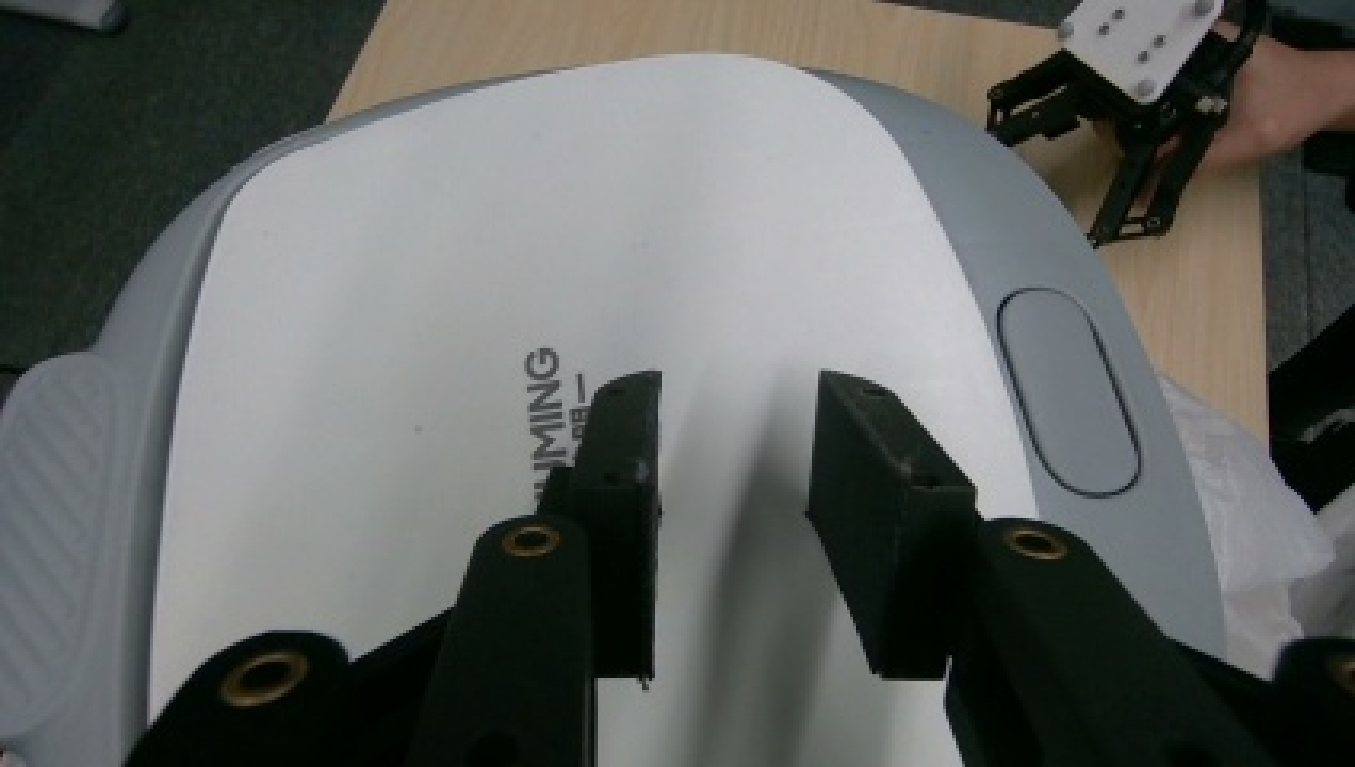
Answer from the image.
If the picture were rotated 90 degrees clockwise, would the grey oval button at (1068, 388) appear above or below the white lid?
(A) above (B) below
(B) below
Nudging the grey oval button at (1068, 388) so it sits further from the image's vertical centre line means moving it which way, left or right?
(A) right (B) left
(A) right
